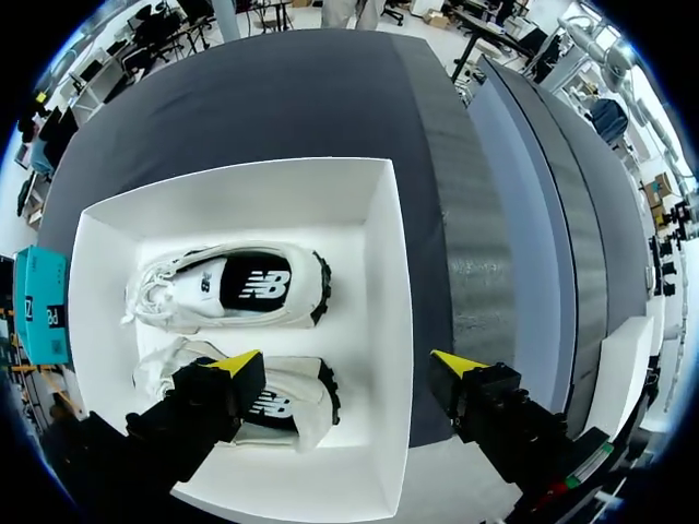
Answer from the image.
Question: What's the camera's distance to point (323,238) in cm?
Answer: Around 28.7 centimetres.

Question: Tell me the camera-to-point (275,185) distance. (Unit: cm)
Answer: Around 18.2 centimetres.

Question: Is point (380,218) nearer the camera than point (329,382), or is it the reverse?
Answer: Point (380,218).

